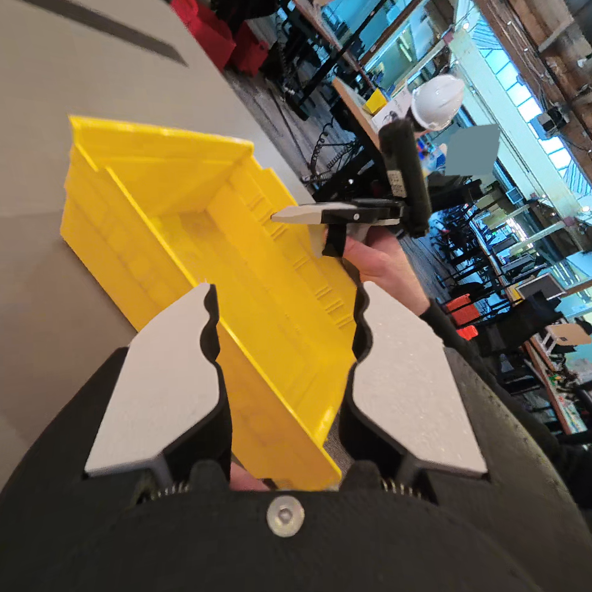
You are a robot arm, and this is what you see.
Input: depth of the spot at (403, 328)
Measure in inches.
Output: The spot at (403, 328) has a depth from the camera of 3.8 inches.
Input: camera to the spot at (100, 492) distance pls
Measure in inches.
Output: The estimated depth of the spot at (100, 492) from the camera is 2.1 inches.
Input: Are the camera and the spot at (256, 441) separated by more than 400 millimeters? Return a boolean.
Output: false
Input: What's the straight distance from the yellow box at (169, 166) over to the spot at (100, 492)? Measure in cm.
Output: From the yellow box at (169, 166) to the spot at (100, 492) it is 28.4 centimeters.
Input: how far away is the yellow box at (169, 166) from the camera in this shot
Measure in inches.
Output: Relative to the camera, the yellow box at (169, 166) sits at a depth of 10.9 inches.
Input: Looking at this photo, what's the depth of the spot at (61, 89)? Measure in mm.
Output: Looking through the camera, the spot at (61, 89) is about 329 millimeters away.
